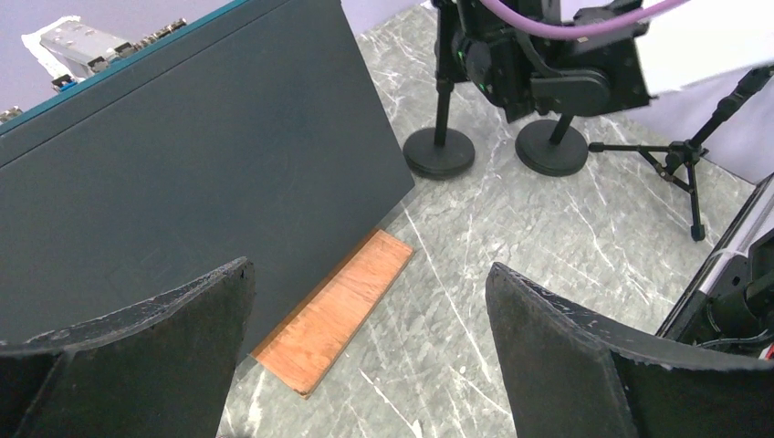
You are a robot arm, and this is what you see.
Query: Robot, how far are your fingertips from the wood block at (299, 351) (centimeters)?
Result: 33.9 cm
Query: Distance of the dark board at (226, 136) from the gripper fingertips (centimeters)?
Result: 26.8 cm
